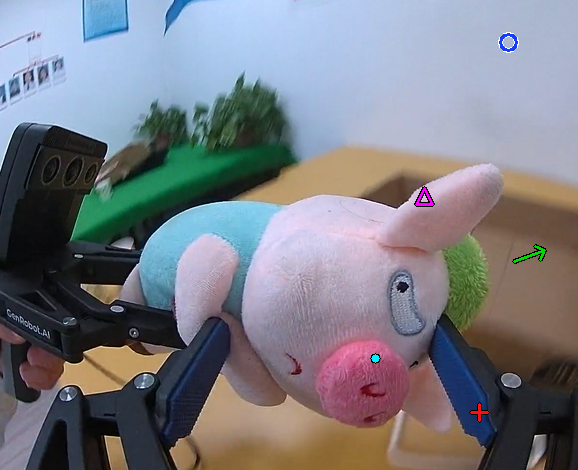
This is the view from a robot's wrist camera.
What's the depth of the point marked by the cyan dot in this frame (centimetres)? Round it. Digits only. 8
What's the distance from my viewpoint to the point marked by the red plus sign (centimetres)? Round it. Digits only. 5
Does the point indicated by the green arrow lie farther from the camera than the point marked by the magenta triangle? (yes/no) Yes.
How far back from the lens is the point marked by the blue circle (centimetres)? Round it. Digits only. 56
